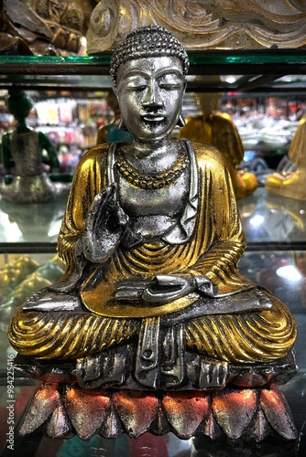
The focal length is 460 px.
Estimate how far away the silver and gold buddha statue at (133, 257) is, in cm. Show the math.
Opposite edges: (156, 25), (156, 434)
Actual size ≈ 28.5 cm
Apparent size = 434 − 25 = 409 px
Depth = focal length × actual size / apparent size = 460 × 28.5 / 409 = 32.1 cm
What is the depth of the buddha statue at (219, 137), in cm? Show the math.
Opposite edges: (196, 94), (245, 196)
Actual size ≈ 17.1 cm
Apparent size = √((245 − 196)² + (196 − 94)²) = 113 px
Depth = focal length × actual size / apparent size = 460 × 17.1 / 113 = 69.6 cm
